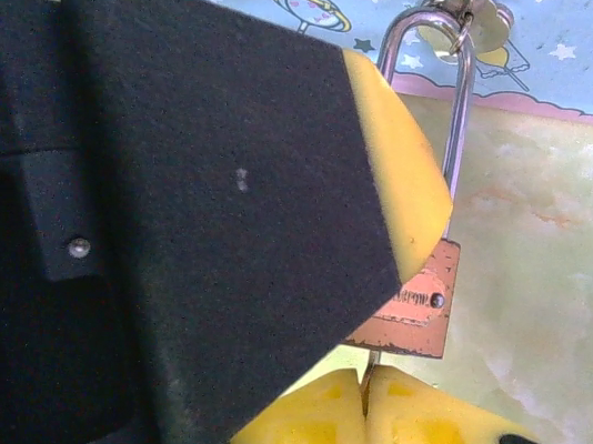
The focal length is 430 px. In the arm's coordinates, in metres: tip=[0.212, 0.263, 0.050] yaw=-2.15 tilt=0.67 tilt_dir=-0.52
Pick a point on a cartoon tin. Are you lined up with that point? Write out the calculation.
Cartoon tin: pixel (575, 54)
Going straight down, the gripper lands at: (370, 371)
Offset right in the picture ≈ 0.056 m
Offset up in the picture ≈ 0.080 m
Picture right, in the arm's axes = (cos(yaw), sin(yaw)) = (cos(-2.15), sin(-2.15)) = (-0.547, -0.837)
Picture up, in the arm's axes = (-sin(yaw), cos(yaw)) = (0.837, -0.547)
Move = offset right * picture right + offset up * picture up = 0.056 * (-0.547, -0.837) + 0.080 * (0.837, -0.547) = (0.036, -0.091) m
Goal = tip + move = (0.212, 0.263) + (0.036, -0.091) = (0.248, 0.172) m
Length of the move = sqrt(0.036^2 + (-0.091)^2) = 0.098 m
Lined up (within 0.02 m)? 0.098 >= 0.02, so no
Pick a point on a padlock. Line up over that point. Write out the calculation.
Padlock: pixel (411, 302)
Going straight down, the gripper lands at: (370, 371)
Offset right in the picture ≈ 0.010 m
Offset up in the picture ≈ 0.017 m
Picture right, in the arm's axes = (cos(yaw), sin(yaw)) = (cos(-2.15), sin(-2.15)) = (-0.547, -0.837)
Picture up, in the arm's axes = (-sin(yaw), cos(yaw)) = (0.837, -0.547)
Move = offset right * picture right + offset up * picture up = 0.010 * (-0.547, -0.837) + 0.017 * (0.837, -0.547) = (0.009, -0.018) m
Goal = tip + move = (0.212, 0.263) + (0.009, -0.018) = (0.221, 0.245) m
Length of the move = sqrt(0.009^2 + (-0.018)^2) = 0.02012 m
Lined up before moving (within 0.02 m)? 0.02012 >= 0.02, so no
